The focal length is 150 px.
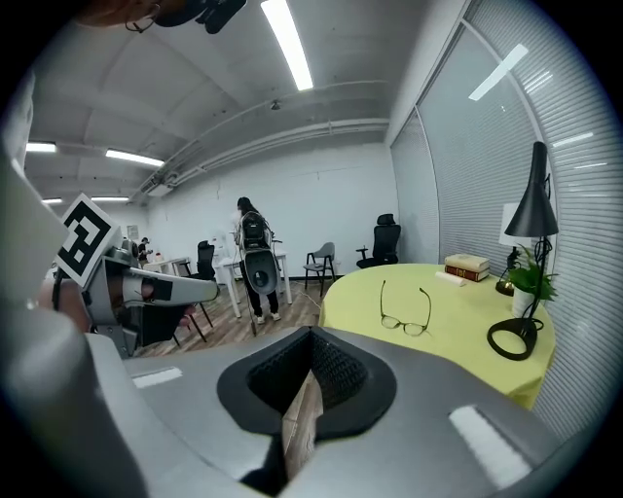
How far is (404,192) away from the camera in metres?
1.98

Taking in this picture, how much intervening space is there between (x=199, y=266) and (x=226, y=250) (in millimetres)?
893

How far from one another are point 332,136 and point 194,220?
4166 millimetres

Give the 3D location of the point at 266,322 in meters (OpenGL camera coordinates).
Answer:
(-0.553, -0.886, -1.668)

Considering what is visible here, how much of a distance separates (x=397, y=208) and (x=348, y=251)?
47.82 inches

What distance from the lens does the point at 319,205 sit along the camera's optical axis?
2.79 meters

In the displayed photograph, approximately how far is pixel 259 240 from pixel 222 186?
2802 millimetres

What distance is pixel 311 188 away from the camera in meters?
2.79

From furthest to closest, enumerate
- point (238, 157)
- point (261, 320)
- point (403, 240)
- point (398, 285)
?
point (238, 157) > point (403, 240) > point (261, 320) > point (398, 285)

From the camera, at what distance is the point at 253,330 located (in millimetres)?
1413

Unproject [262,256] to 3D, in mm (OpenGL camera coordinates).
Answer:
(-514, -59, -1503)

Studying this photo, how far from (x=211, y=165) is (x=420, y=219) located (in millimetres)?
4082

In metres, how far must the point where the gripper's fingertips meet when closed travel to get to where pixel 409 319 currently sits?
0.46

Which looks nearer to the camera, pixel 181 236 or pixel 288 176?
pixel 288 176

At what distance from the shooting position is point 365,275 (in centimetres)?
86.7

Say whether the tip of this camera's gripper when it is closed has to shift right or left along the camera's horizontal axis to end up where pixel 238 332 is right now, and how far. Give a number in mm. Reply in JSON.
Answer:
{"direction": "left", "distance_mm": 829}

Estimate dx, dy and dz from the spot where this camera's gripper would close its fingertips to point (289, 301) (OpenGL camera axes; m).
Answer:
(-0.310, -0.689, -1.982)

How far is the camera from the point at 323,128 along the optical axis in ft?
6.90

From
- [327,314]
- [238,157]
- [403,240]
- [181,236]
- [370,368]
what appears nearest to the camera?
[370,368]

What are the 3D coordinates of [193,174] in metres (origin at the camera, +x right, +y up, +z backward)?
(-2.881, 1.867, -2.783)

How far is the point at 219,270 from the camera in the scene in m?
3.12

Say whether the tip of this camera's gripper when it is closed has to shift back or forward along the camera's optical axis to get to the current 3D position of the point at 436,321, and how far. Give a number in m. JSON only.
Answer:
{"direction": "forward", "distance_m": 0.241}

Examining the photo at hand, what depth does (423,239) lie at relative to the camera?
1.57 metres

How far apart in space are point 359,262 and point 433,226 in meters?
1.28

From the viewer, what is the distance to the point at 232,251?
3.31 m

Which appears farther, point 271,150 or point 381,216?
point 271,150

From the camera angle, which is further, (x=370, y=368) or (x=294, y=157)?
(x=294, y=157)
